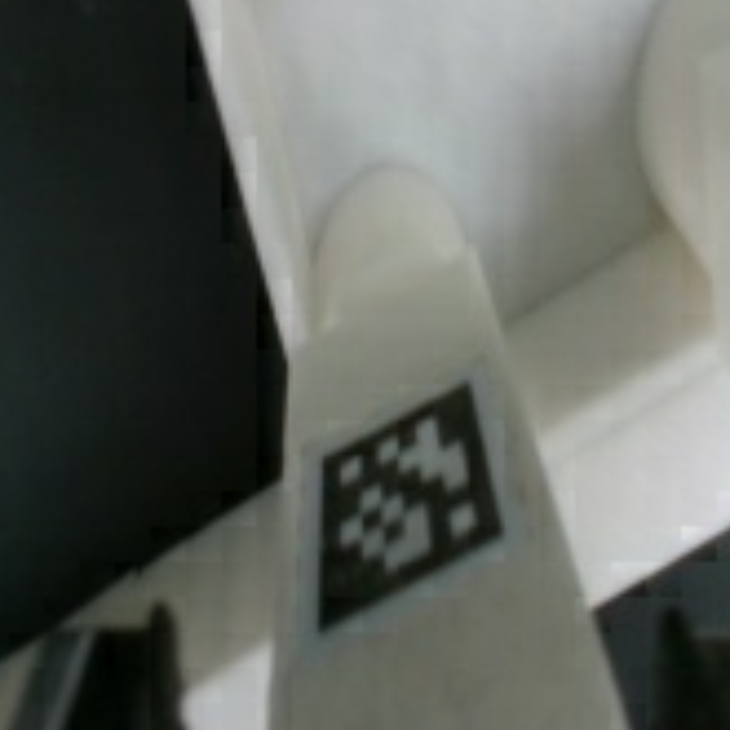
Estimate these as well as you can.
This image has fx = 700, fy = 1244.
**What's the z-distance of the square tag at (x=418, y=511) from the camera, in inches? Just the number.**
3.3

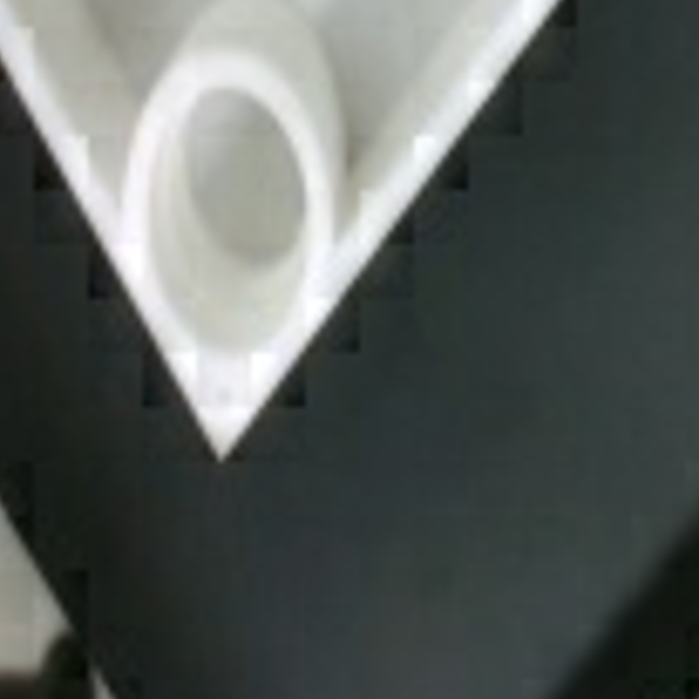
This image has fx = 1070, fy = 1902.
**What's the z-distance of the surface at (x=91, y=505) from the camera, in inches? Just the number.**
8.5

